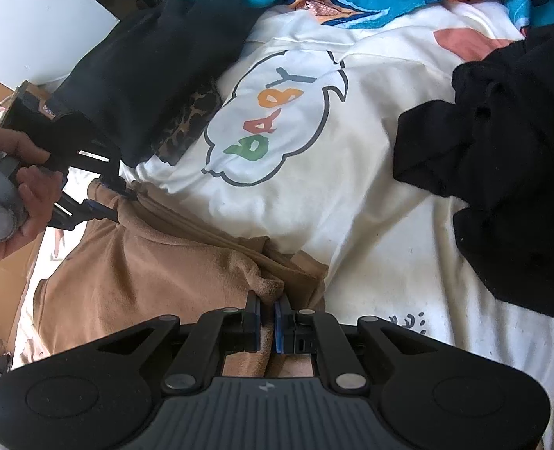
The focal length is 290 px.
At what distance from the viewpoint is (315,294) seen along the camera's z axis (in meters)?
0.170

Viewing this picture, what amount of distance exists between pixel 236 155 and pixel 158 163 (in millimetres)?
122

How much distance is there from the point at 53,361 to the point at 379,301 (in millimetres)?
158

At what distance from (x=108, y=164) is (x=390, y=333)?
0.295 meters

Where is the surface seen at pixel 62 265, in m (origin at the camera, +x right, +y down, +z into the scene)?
(-0.287, 0.053, 0.311)

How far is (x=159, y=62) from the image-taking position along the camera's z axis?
0.284 m

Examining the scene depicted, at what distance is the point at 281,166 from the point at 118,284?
0.565ft

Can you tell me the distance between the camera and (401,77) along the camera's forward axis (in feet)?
0.630

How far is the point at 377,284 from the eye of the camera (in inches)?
6.40

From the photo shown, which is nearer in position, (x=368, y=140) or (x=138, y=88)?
(x=368, y=140)

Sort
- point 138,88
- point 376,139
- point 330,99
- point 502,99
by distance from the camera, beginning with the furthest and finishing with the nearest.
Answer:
point 138,88, point 330,99, point 376,139, point 502,99

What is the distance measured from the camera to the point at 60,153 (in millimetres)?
211

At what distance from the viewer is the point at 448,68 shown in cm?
17.6

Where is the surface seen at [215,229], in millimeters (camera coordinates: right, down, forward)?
(-50, 3, 235)

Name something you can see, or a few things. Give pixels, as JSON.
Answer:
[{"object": "brown shirt", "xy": [154, 276]}]

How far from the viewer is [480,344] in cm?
12.5

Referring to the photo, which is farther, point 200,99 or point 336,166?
point 200,99

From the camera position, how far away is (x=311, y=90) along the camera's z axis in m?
0.237
